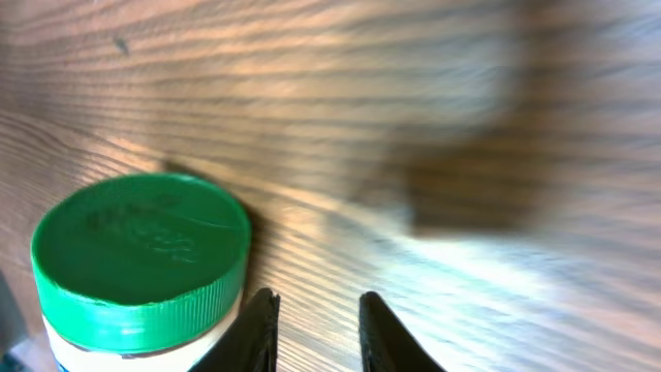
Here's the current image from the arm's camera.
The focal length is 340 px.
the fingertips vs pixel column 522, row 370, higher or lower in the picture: Higher.
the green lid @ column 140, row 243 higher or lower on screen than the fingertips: Higher.
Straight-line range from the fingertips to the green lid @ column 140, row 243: 0.064 m.
